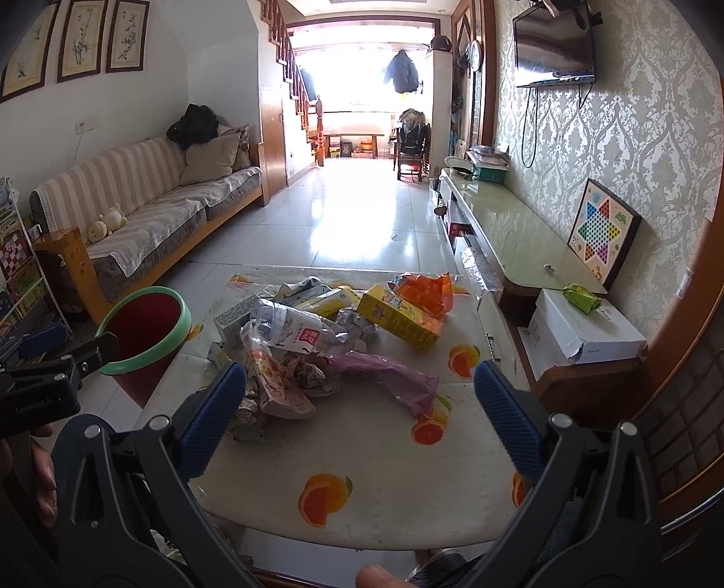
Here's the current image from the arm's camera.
Determine whether the yellow carton at (380, 307) or the orange bag is closer to the camera.
yellow carton

how long the yellow carton at (380, 307) in real life
I need it in centimetres. Leave out the unit.
12.7

